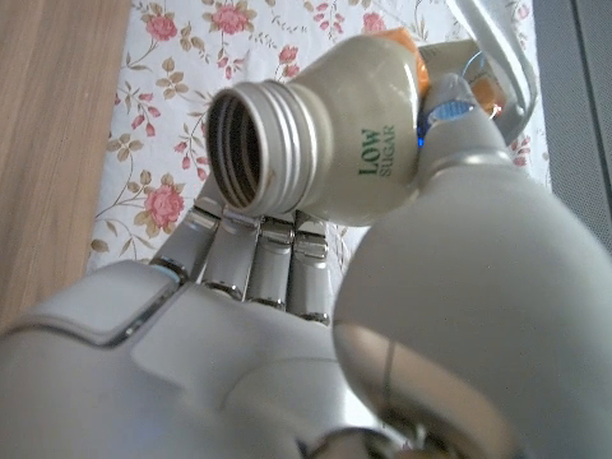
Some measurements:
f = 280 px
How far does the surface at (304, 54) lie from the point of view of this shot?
46.5 centimeters.
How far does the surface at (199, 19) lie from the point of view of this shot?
42.5 centimeters.
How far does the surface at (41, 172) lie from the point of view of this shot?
26.7 centimeters.
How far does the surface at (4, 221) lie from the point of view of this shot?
22.3 centimeters.
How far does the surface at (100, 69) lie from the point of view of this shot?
34.5 centimeters.
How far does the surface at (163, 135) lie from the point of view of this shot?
38.8 centimeters.
